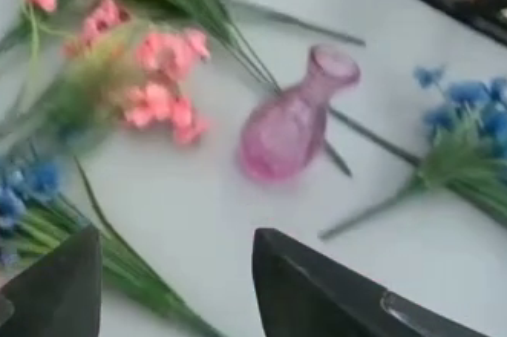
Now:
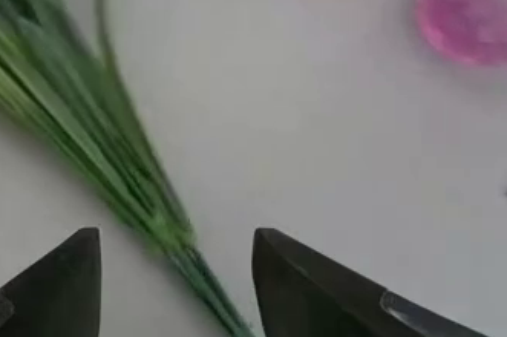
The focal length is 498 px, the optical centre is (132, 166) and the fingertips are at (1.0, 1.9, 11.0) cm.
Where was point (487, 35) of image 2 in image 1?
[276, 167]
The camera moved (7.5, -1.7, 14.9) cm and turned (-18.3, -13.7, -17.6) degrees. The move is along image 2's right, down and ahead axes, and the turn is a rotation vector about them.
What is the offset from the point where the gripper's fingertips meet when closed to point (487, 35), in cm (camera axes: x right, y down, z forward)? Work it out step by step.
Same point in image 1: (276, 167)
Lens distortion: too large to triangulate
Depth ≈ 17.7 cm
Right of the camera ≈ 12.8 cm
Down from the camera ≈ -4.7 cm
Offset = (right, down, depth) − fingertips = (12.8, -4.7, 17.7) − (1.0, 1.9, 11.0) = (11.8, -6.6, 6.7) cm
Is that point where the fingertips would close? no
